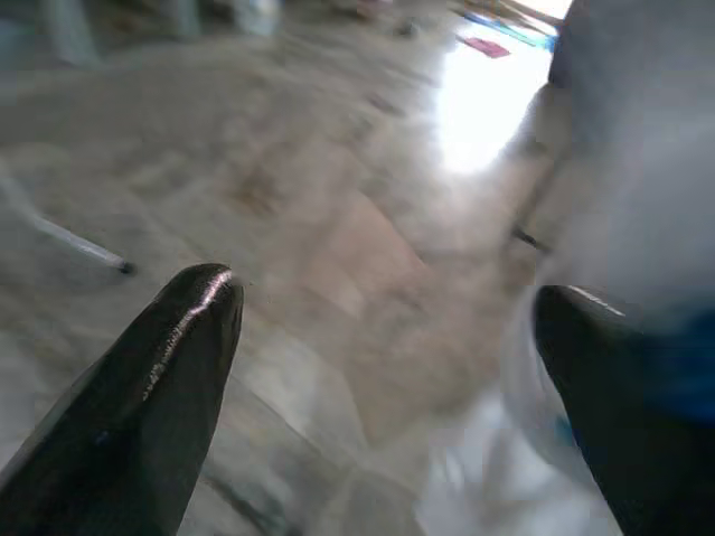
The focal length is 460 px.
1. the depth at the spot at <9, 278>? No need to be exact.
0.91 m
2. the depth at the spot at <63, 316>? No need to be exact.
0.88 m
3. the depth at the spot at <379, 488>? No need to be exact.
0.79 m
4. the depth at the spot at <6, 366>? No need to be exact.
0.82 m
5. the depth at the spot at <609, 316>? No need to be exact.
0.08 m
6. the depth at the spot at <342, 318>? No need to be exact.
0.98 m
